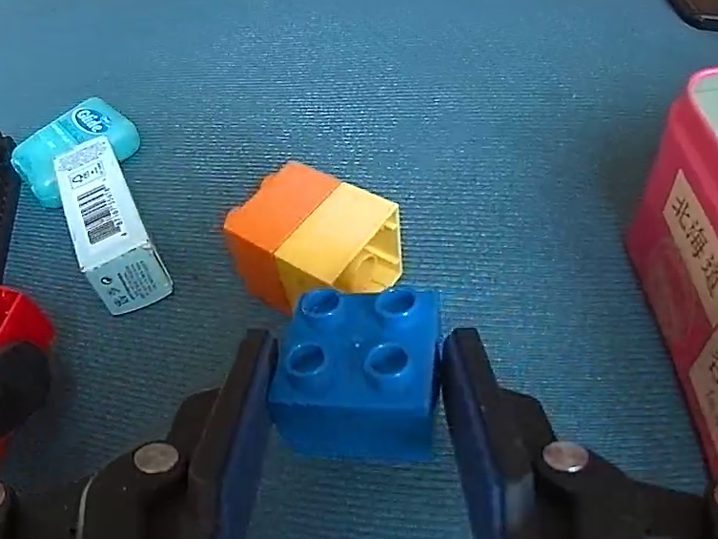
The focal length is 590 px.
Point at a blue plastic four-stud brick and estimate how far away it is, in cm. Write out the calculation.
Pixel: (356, 375)
Edge pixels: (277, 364), (435, 377)
Span in pixels = sqrt((435 - 277)**2 + (377 - 364)**2) = 159 px
True span ~ 2.9 cm
Distance from the camera = focal length * true span / span in pixels = 590 * 2.9 / 159 = 10.8 cm
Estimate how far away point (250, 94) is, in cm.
25.8
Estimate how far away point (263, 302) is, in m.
0.175
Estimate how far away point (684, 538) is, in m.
0.059
